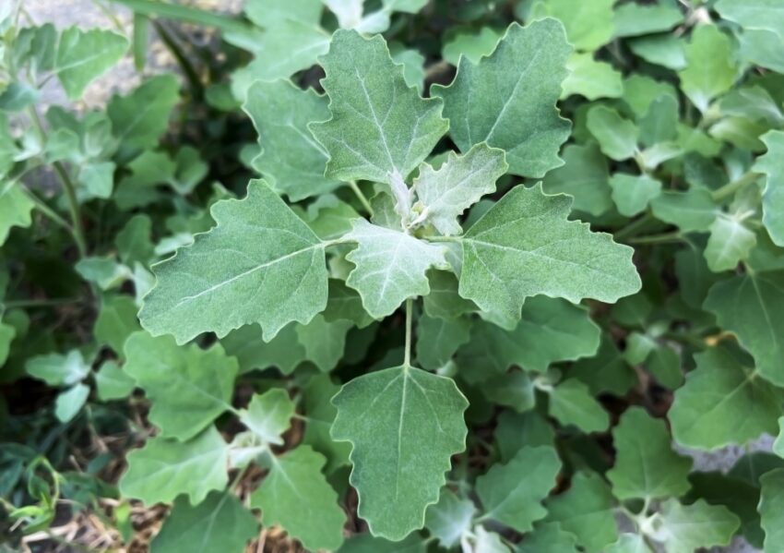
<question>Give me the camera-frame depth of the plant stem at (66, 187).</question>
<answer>~337 millimeters</answer>
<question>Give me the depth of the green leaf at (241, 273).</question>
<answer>~235 millimeters</answer>
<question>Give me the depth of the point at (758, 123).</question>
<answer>~294 millimeters</answer>
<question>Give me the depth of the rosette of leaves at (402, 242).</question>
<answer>~243 millimeters</answer>
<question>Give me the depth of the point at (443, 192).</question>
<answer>~246 millimeters</answer>
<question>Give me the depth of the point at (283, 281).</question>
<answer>~238 millimeters</answer>
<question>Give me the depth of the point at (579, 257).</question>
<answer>~226 millimeters</answer>
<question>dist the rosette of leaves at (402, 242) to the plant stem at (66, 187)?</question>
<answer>~141 millimeters</answer>
